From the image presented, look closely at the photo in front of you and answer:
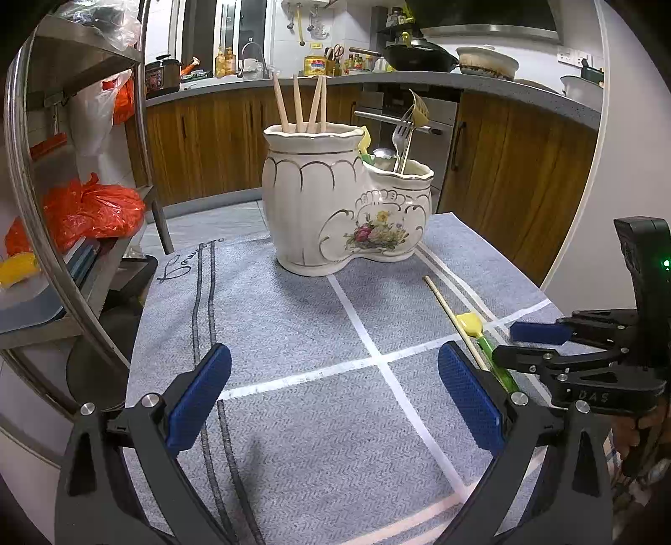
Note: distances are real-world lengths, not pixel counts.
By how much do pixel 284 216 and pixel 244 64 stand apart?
194.5 centimetres

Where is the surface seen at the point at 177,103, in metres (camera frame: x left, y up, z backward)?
(0.852, 0.946, -0.994)

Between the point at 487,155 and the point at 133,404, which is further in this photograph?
the point at 487,155

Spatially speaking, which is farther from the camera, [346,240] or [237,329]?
[346,240]

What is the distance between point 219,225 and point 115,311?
2.969 ft

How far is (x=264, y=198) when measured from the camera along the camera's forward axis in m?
0.209

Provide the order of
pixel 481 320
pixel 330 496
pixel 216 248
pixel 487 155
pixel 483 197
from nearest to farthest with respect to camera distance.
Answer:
pixel 330 496 → pixel 481 320 → pixel 216 248 → pixel 487 155 → pixel 483 197

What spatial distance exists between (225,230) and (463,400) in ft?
4.599

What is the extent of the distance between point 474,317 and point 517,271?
0.450 feet

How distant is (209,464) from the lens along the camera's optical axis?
10.8 cm

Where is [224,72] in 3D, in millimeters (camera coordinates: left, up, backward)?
(800, 1506, -1348)

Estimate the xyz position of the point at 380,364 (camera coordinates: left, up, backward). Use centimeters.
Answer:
(-3.5, -6.4, -17.6)

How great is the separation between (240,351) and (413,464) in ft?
0.464

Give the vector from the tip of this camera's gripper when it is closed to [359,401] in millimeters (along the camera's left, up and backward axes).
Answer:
(-18, -47, -22)

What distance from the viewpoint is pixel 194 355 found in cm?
16.8

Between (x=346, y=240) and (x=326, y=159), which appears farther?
(x=346, y=240)

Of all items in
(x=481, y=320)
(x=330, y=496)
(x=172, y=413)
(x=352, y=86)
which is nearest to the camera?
(x=172, y=413)

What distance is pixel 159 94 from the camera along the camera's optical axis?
96.1cm

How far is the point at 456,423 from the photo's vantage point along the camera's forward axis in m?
0.136

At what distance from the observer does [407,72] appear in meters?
0.622

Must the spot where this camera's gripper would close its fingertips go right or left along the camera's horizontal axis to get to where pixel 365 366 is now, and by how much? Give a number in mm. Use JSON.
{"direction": "right", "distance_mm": 24}

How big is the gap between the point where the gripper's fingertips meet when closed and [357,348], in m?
0.062

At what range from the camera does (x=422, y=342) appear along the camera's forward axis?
192 mm

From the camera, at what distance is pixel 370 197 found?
8.58 inches

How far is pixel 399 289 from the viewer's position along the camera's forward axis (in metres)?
0.239

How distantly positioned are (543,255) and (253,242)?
584mm

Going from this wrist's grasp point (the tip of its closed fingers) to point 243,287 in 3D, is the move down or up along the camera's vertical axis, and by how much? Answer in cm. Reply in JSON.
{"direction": "up", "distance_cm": 2.3}
